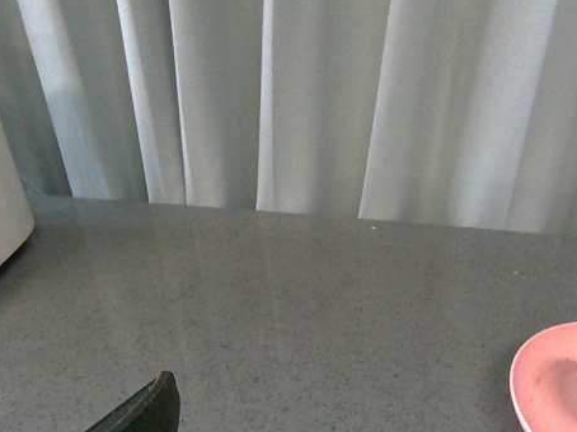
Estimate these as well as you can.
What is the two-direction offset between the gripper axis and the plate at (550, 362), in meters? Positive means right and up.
(+0.193, -0.222)
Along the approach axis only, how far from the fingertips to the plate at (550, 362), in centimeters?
28.8
